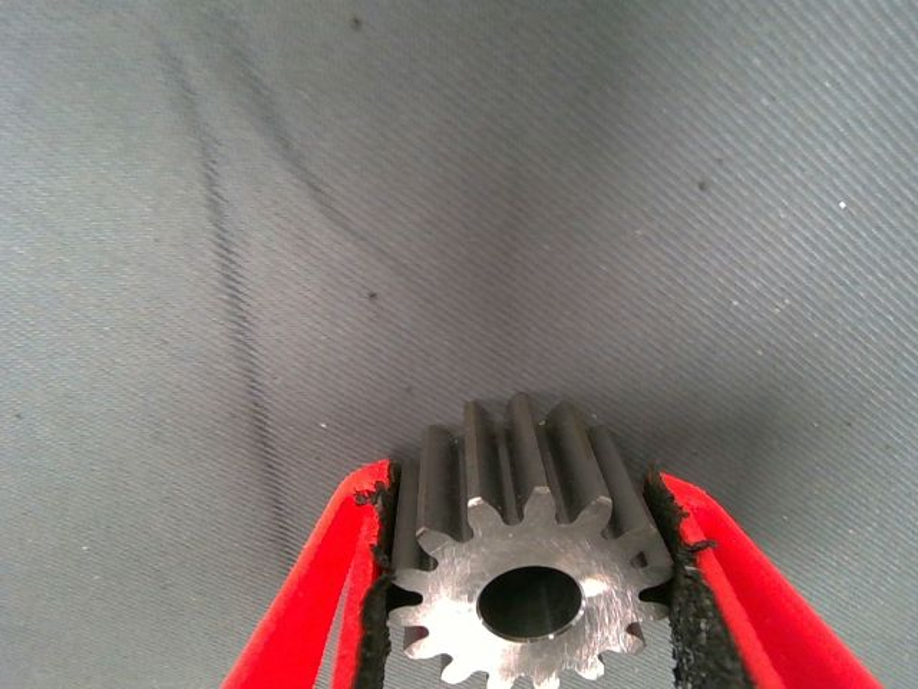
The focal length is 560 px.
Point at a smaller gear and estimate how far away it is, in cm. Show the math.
Pixel: (522, 582)
Edges: (395, 537), (664, 548)
Size in pixels = √((664 - 395)² + (548 - 537)²) = 269 px
Actual size ≈ 3.7 cm
Depth = focal length × actual size / size in pixels = 560 × 3.7 / 269 = 7.7 cm
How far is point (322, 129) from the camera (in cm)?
7.6
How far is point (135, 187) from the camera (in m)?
0.077
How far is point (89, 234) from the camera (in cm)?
7.9
